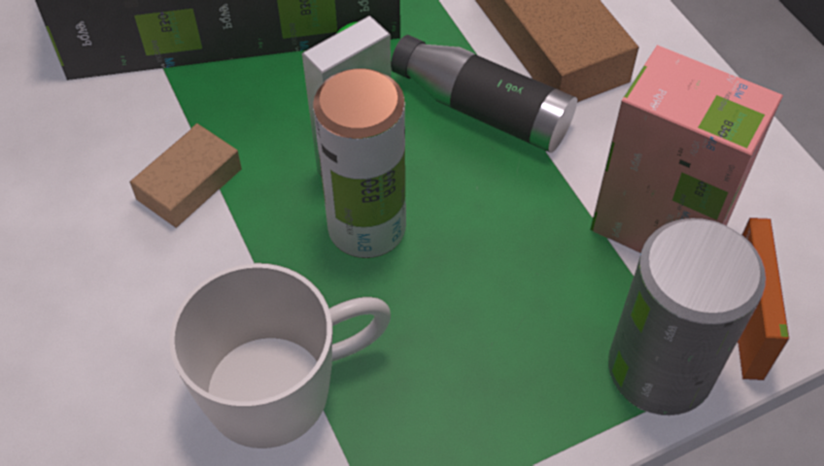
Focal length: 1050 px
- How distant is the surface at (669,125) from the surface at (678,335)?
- approximately 12 cm
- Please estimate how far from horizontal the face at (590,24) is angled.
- approximately 0 degrees
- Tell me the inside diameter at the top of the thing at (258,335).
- approximately 9 cm
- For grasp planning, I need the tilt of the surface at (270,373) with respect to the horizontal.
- approximately 0 degrees
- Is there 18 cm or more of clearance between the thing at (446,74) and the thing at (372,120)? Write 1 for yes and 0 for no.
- 0
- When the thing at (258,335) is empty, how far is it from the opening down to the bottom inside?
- approximately 7 cm
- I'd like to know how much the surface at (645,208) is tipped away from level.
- approximately 90 degrees
